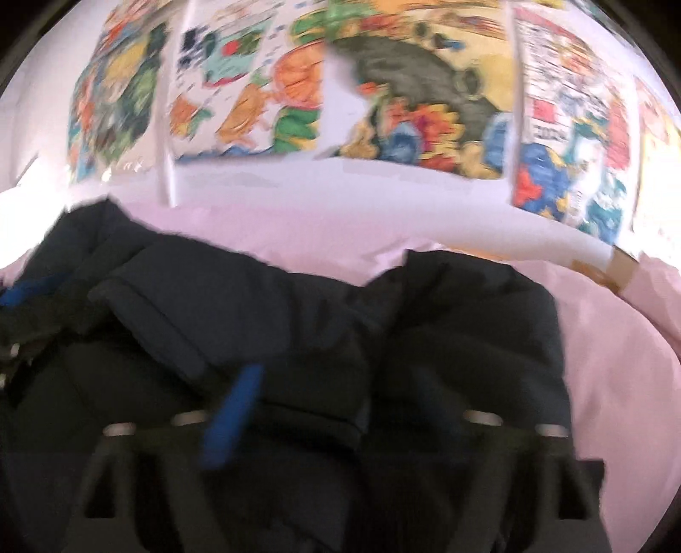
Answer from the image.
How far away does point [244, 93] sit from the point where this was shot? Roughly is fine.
about 11 inches

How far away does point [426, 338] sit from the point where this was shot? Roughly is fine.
about 5 inches

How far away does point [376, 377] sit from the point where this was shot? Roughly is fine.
about 5 inches

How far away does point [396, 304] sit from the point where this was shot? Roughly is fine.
about 6 inches

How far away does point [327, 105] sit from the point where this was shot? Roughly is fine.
about 11 inches

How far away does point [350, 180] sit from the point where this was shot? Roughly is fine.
about 13 inches

